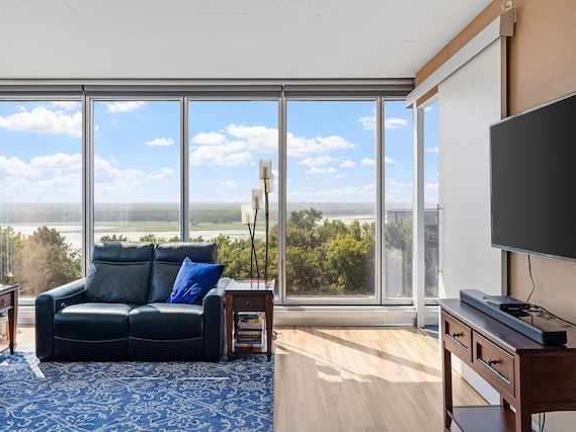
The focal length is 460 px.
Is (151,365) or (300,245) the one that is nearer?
(151,365)

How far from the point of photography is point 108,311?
382cm

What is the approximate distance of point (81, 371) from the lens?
357cm

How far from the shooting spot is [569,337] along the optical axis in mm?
2018

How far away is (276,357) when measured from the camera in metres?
4.03

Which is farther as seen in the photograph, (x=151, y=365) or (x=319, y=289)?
(x=319, y=289)

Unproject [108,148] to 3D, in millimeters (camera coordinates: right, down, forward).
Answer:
(-2067, -782, 5311)

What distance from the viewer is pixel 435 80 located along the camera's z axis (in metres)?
4.16

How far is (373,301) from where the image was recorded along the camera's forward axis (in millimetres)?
5315

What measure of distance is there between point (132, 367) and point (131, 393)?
0.52 meters

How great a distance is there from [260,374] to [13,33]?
11.2ft

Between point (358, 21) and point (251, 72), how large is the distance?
63.9 inches

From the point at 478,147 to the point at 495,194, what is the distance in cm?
59

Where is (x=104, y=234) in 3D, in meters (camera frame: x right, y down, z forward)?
(-2.10, 0.21, 5.29)

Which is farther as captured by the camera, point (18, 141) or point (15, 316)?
point (18, 141)

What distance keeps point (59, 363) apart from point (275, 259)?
2433 mm

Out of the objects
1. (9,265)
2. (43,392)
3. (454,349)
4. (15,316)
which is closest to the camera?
(454,349)

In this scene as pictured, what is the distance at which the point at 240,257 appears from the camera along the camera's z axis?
5.31 meters

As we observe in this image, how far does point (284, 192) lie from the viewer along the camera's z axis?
5309 millimetres

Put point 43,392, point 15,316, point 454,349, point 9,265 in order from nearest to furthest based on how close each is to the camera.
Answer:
point 454,349, point 43,392, point 15,316, point 9,265

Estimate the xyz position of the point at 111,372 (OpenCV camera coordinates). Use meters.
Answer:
(-1.36, 1.21, 3.56)

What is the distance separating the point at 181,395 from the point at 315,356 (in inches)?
52.8

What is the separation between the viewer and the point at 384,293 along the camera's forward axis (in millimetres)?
5309
